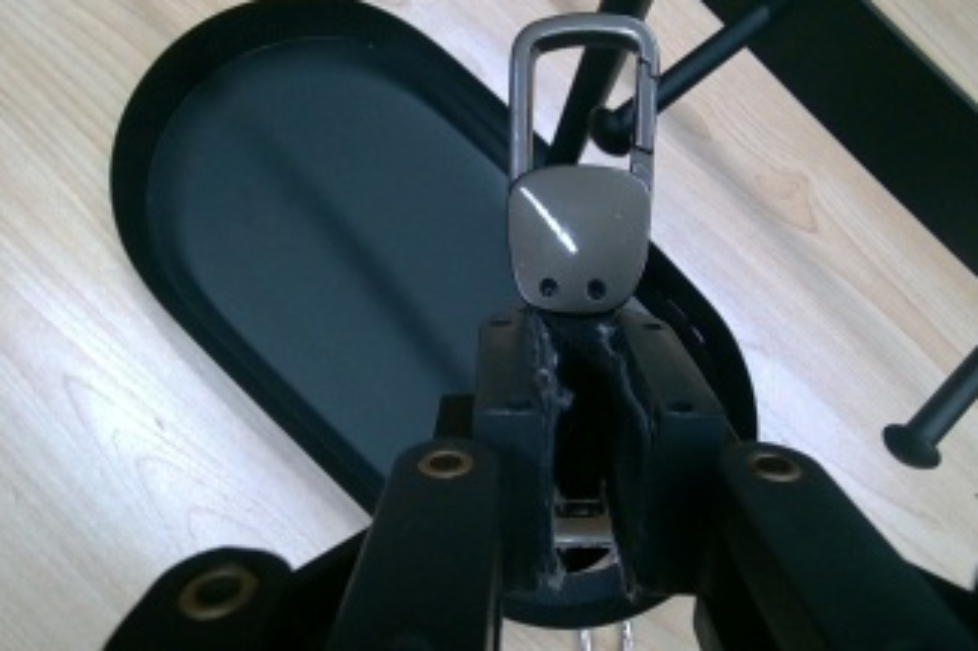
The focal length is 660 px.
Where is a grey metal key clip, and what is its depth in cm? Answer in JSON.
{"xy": [576, 204], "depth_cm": 10.8}
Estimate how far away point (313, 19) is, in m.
0.278
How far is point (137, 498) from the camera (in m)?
0.267
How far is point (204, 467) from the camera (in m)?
0.271
